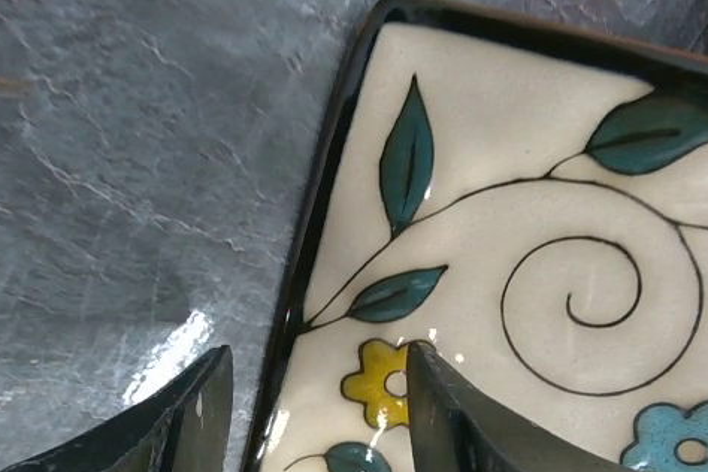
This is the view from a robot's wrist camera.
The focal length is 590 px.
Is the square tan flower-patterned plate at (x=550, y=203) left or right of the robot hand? right
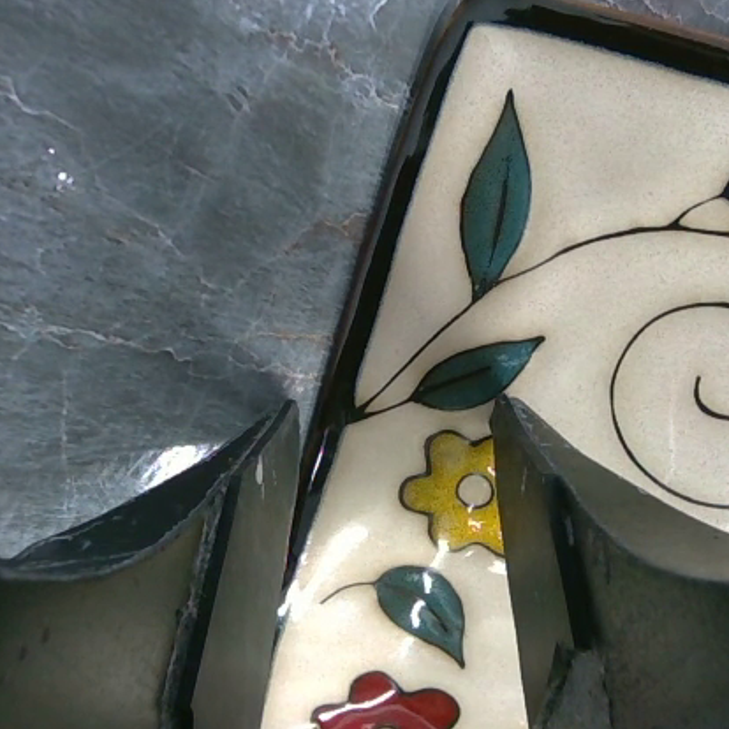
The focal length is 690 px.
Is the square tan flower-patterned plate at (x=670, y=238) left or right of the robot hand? right
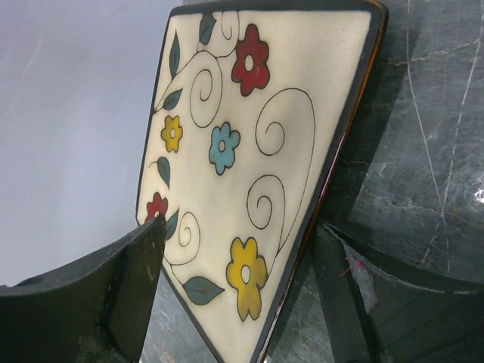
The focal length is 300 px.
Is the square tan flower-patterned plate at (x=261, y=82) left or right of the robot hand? right
